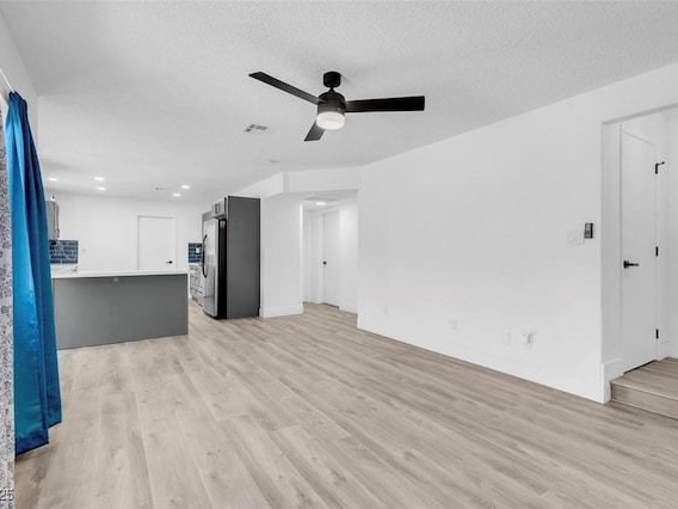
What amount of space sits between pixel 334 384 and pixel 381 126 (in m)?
2.59

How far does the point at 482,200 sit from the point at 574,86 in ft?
4.01

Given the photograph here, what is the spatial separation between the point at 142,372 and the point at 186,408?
3.74ft

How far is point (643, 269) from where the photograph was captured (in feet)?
11.1

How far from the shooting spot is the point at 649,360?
3.43 meters

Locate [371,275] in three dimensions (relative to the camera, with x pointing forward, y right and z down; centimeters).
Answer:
(517, 48, 31)

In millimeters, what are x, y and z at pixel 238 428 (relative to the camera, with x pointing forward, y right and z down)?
(2358, -686, 1178)

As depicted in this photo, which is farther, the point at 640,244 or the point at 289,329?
the point at 289,329

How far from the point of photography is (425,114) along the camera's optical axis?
3366 mm

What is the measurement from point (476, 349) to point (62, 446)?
357 cm

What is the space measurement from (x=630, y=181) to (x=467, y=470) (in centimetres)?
299

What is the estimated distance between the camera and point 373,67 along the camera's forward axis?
8.12 feet

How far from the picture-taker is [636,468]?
1.98 m

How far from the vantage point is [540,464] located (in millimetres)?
2007

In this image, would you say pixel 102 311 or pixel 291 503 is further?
pixel 102 311

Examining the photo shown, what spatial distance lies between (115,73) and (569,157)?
368 cm

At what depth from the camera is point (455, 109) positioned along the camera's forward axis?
3262mm

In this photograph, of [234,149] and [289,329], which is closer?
[234,149]

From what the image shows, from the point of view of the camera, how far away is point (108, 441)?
217cm

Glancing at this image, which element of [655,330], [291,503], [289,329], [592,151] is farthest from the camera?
[289,329]

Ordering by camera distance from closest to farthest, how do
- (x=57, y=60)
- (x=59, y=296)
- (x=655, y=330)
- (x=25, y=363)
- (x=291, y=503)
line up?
(x=291, y=503) → (x=25, y=363) → (x=57, y=60) → (x=655, y=330) → (x=59, y=296)

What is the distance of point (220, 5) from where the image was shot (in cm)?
185

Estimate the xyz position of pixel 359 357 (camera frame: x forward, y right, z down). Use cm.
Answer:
(397, 23, 116)
